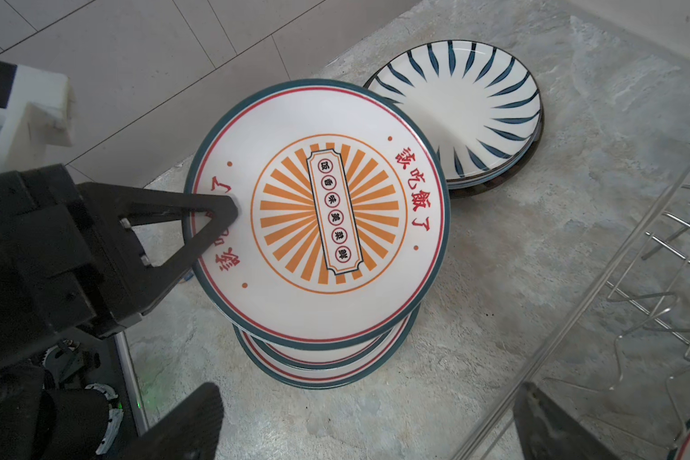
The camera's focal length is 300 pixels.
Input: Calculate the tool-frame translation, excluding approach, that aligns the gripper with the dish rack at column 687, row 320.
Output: Right 28.2 centimeters, down 9.9 centimeters.
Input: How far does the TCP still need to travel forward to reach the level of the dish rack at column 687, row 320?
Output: About 14.0 centimeters.
